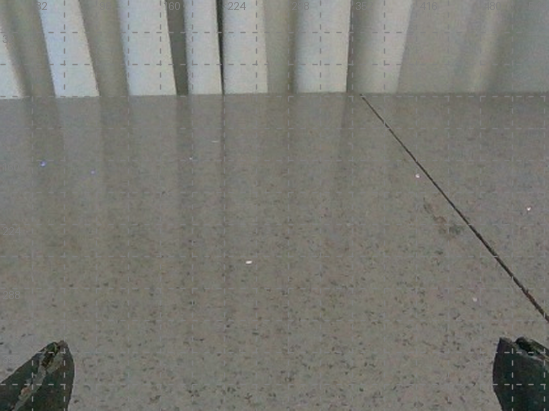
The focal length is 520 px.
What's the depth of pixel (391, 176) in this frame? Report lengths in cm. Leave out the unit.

47.4

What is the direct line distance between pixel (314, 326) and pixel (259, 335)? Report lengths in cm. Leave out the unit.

3.1

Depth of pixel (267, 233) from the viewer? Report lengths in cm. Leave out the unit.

37.5

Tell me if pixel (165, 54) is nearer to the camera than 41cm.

No.

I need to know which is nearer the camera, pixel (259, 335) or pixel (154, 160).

pixel (259, 335)

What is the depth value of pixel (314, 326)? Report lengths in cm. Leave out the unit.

28.4

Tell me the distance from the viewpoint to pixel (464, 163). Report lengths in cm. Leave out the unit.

50.5

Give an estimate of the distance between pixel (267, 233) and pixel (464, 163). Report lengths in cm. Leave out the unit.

23.1

